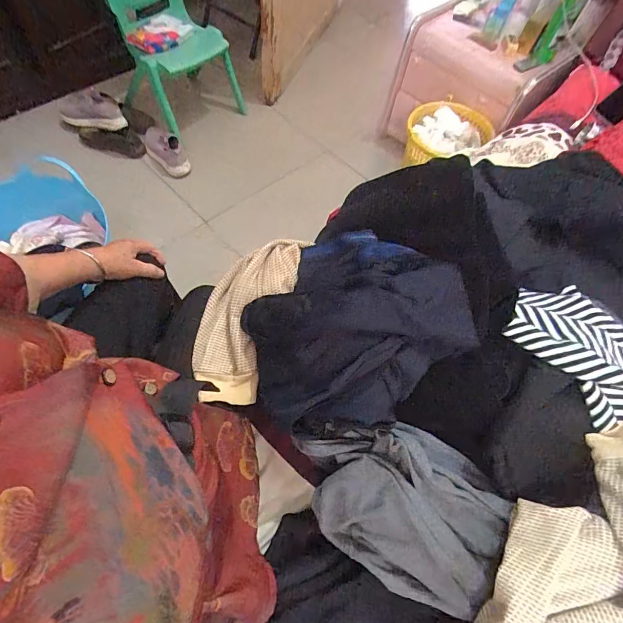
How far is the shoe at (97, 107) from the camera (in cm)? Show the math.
Edges: (58, 111), (125, 118)
Physical span across the view: about 25.3 cm
Span in the image = sqrt((125 - 58)^2 + (118 - 111)^2) = 67 px
Focal length: about 390 px
Depth = focal length * physical span / span in the image = 390 * 25.3 / 67 = 147.3 cm
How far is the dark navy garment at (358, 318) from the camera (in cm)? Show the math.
Edges: (240, 323), (474, 323)
Physical span across the view: about 30.0 cm
Span in the image = 474 - 240 = 234 px
Depth = focal length * physical span / span in the image = 390 * 30.0 / 234 = 50.0 cm
